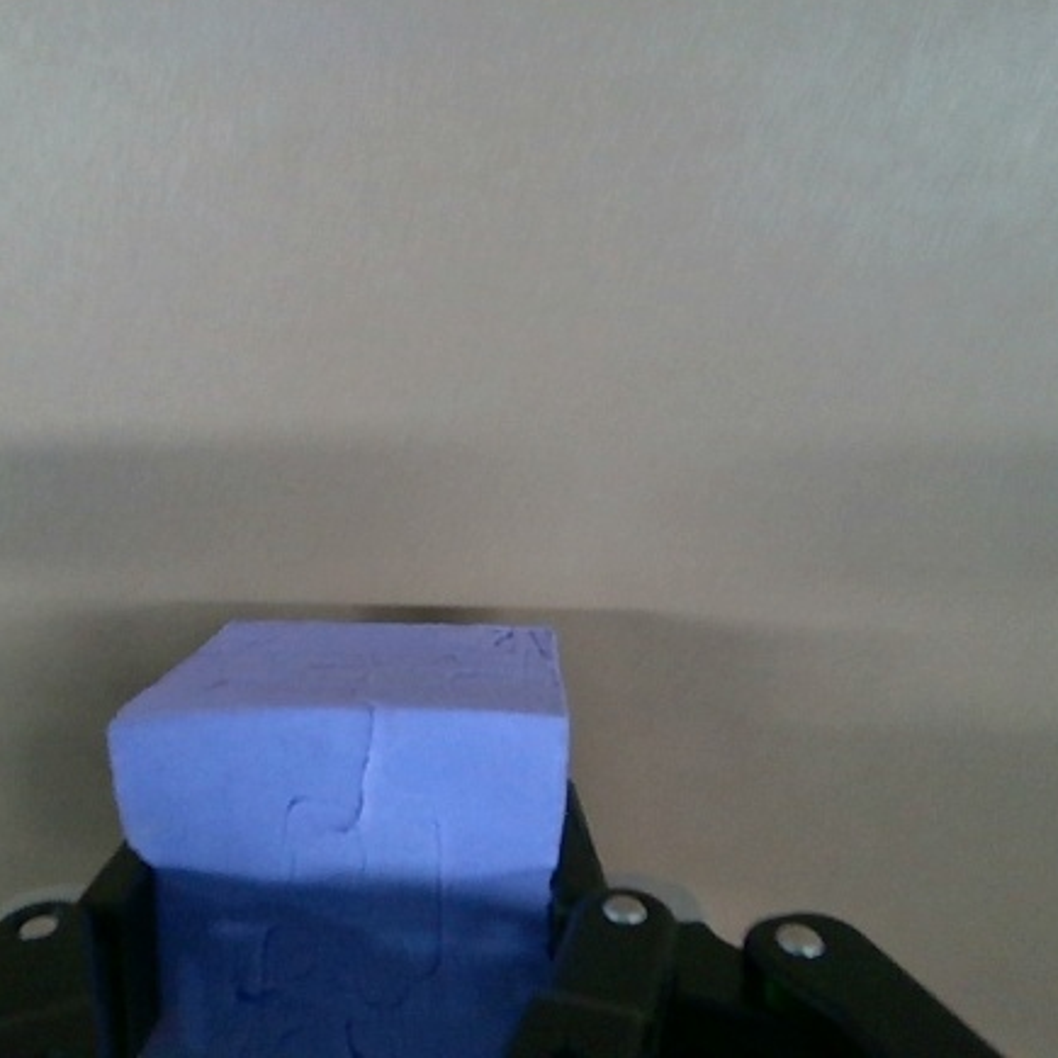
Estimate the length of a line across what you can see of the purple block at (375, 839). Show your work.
Real size ≈ 5.6 cm
Opposite edges: (130, 839), (558, 839)
Apparent size = 558 - 130 = 428 px
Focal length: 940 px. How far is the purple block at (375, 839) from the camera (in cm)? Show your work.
Distance from the camera = focal length · real size / apparent size = 940 · 5.6 / 428 = 12.3 cm
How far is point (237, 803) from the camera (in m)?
0.121
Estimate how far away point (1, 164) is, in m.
0.217
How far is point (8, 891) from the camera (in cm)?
25.0
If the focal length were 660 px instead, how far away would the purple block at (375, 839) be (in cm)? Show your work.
Distance from the camera = focal length · real size / apparent size = 660 · 5.6 / 428 = 8.6 cm
